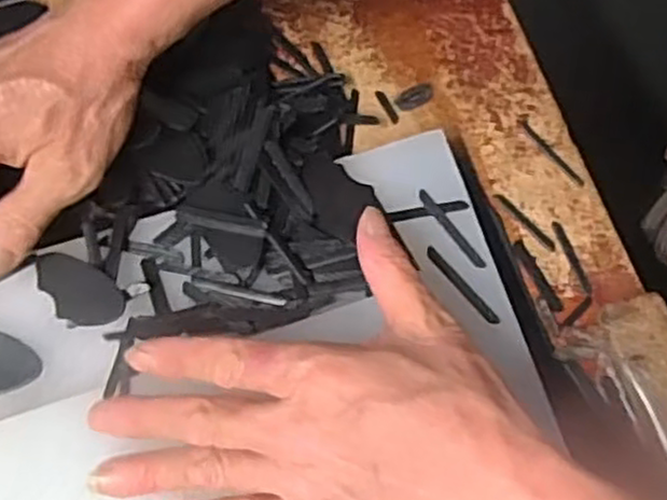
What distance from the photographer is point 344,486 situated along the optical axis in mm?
302

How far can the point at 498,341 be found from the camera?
0.369 m

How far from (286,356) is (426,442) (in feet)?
0.209

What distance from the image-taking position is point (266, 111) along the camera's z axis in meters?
0.391

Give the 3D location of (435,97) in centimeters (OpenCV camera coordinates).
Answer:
(5.8, -8.6, 43.9)

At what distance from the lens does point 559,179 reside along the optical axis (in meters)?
0.424

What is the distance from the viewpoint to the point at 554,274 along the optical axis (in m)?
0.407

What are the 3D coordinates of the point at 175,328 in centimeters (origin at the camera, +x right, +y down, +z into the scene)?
(-7.3, 3.6, 36.4)

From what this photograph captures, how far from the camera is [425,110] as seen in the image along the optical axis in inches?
17.19

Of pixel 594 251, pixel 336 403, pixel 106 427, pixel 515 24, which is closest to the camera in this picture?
pixel 336 403

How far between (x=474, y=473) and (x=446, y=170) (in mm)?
162

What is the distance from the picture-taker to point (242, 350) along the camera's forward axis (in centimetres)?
32.0

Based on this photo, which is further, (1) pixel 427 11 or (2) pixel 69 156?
(1) pixel 427 11

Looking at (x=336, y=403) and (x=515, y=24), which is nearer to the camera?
(x=336, y=403)

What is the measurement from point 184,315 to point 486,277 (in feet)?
0.474

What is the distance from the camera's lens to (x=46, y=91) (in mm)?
345

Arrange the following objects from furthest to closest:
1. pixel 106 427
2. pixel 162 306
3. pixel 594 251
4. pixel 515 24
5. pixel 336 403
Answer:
pixel 515 24
pixel 594 251
pixel 162 306
pixel 106 427
pixel 336 403

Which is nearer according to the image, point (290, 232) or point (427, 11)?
point (290, 232)

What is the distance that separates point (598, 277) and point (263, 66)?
0.216 metres

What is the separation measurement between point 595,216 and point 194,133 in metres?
0.217

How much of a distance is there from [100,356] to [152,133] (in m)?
0.114

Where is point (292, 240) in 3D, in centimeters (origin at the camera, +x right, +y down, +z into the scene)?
(-1.9, -0.4, 37.3)

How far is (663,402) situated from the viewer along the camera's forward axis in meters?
0.361
